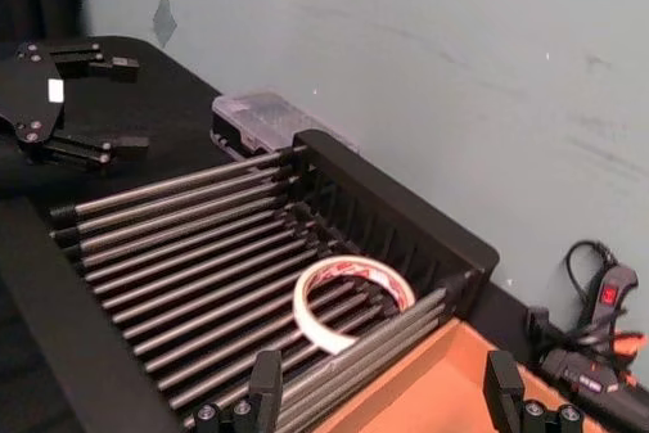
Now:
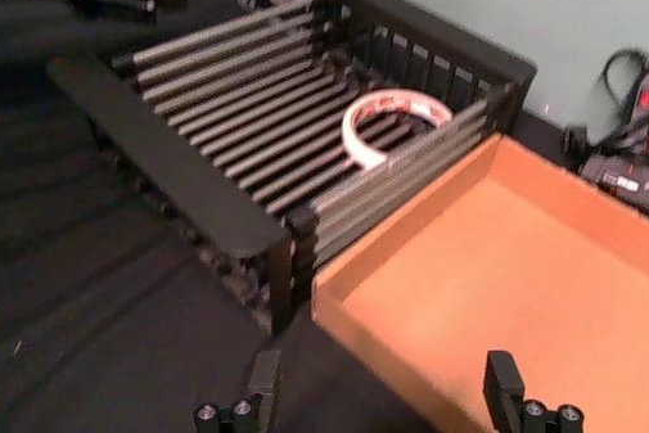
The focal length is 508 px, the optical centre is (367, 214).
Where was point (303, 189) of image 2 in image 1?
[241, 366]
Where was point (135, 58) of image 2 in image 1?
[78, 208]
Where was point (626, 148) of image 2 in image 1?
[588, 345]
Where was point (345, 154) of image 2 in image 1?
[294, 324]
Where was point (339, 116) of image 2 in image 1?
[293, 278]
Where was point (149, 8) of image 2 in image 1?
[104, 159]
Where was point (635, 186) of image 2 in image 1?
[598, 387]
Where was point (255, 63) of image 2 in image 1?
[212, 212]
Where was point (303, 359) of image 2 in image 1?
out of view
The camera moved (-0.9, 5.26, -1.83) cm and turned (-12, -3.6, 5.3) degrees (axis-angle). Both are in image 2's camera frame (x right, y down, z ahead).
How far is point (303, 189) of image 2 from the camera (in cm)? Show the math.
Match in image 1: (241, 366)
Lens distortion: small
With the camera's turn undone = (241, 366) rotated by (12, 3.6, -5.3) degrees = (288, 263)
Parallax in y = 263 - 189 = 74 px
Pixels from centre = 263 - 214 = 49 px
Depth = (focal length · move down - pixels from centre · move ahead) / parallax = (508 · 5.26 - 49 · (-1.83)) / 74 = (2672.08 - (-89.67)) / 74 = 2761.75 / 74 = 37.3 cm
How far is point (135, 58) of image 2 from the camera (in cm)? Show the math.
Match in image 1: (78, 208)
Lens distortion: small
With the camera's turn undone = (78, 208) rotated by (12, 3.6, -5.3) degrees = (110, 127)
Parallax in y = 127 - 58 = 69 px
Pixels from centre = 127 - 214 = -87 px
Depth = (focal length · move down - pixels from centre · move ahead) / parallax = (508 · 5.26 - (-87) · (-1.83)) / 69 = (2672.08 - 159.21) / 69 = 2512.87 / 69 = 36.4 cm
